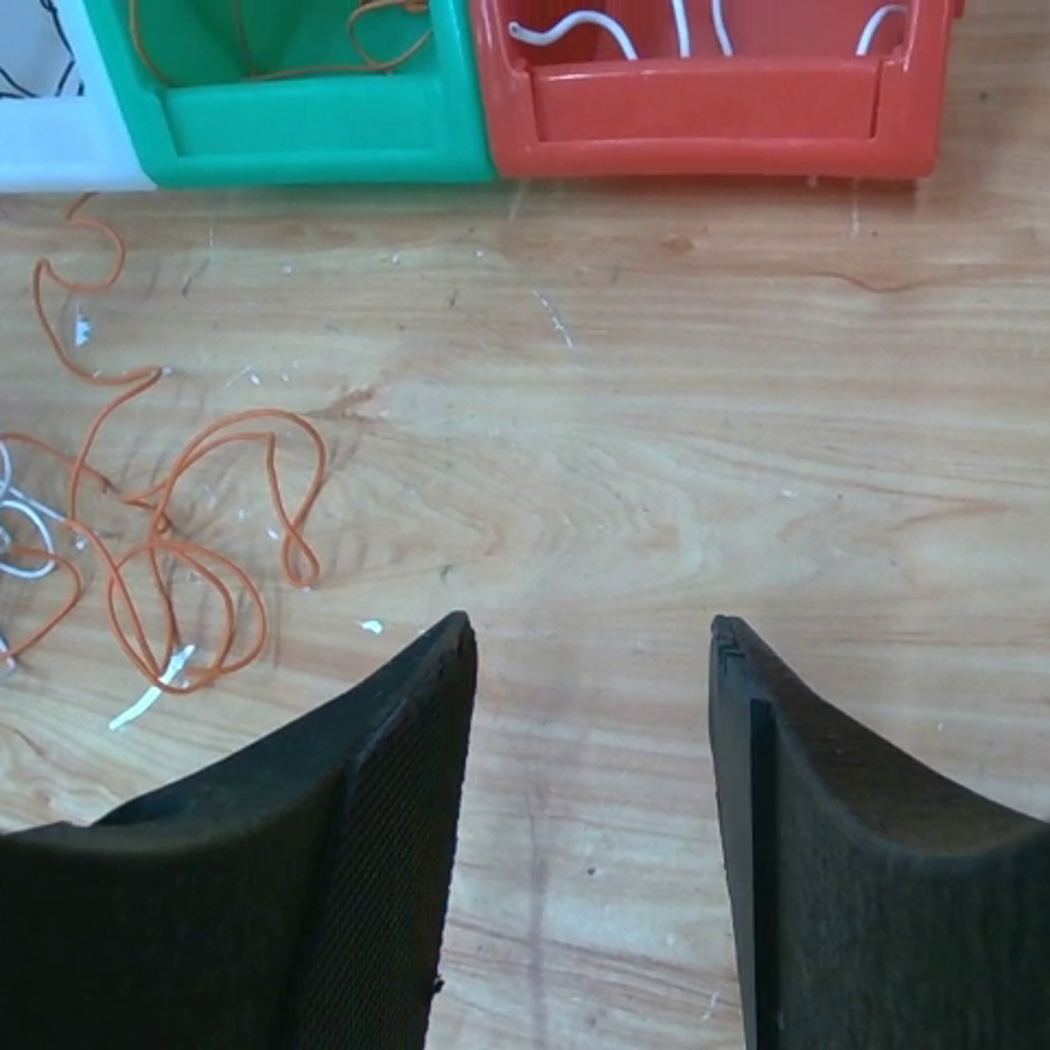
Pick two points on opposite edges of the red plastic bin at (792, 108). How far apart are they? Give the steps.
Real size: about 11.8 cm
Edge pixels: (482, 89), (943, 89)
Size in pixels = 943 - 482 = 461 px
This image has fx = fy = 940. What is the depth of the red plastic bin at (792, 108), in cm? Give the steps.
Depth = focal length * real size / size in pixels = 940 * 11.8 / 461 = 24.1 cm
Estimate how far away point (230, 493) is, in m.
0.29
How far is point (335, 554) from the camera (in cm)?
27.3
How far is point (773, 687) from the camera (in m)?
0.11
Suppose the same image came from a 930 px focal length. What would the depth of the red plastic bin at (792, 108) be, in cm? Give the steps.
Depth = focal length * real size / size in pixels = 930 * 11.8 / 461 = 23.8 cm
